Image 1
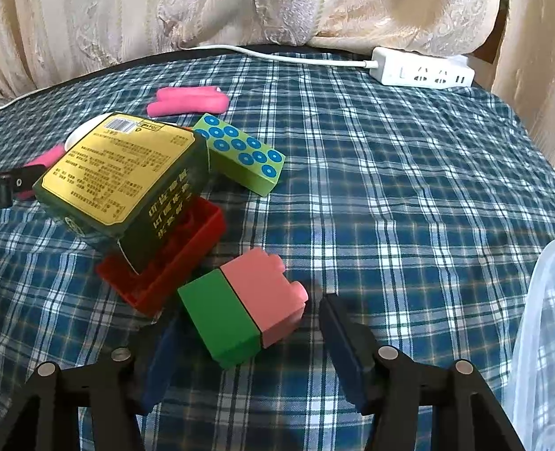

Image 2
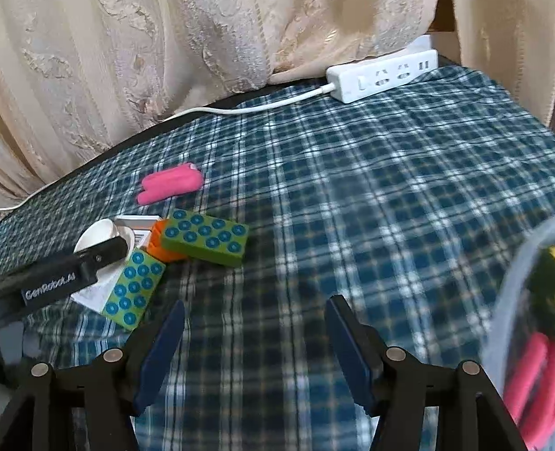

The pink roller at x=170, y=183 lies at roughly 26.4 centimetres from the camera.
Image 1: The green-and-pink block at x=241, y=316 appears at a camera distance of 9.4 centimetres.
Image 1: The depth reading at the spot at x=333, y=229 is 15.5 centimetres.
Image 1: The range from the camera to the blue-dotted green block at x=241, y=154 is 15.6 centimetres.
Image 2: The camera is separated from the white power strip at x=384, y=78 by 30.2 centimetres.
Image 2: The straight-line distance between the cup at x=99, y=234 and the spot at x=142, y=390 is 19.0 centimetres.
